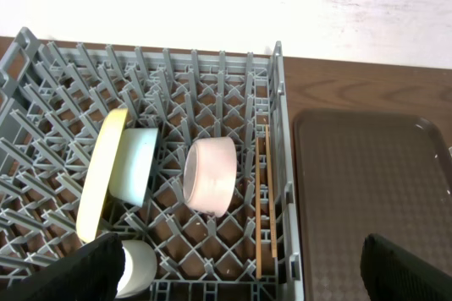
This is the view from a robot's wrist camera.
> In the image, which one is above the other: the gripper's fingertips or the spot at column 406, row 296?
The gripper's fingertips
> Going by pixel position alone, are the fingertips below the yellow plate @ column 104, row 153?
Yes
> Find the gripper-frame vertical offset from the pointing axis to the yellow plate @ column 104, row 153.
0.057 meters down
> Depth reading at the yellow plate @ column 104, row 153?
~0.293 meters
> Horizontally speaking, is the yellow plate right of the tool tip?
No
